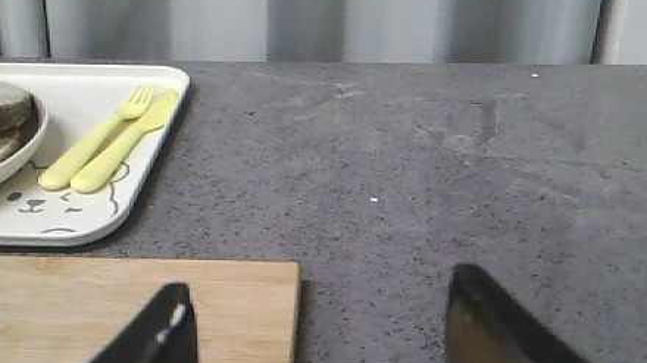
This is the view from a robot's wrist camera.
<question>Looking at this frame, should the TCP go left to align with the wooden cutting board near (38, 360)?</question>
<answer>Yes.</answer>
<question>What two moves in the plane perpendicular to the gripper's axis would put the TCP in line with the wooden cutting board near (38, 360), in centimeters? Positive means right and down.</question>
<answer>(-13.5, 15.4)</answer>
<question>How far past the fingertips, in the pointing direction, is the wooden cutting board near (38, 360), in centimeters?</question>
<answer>18.8</answer>
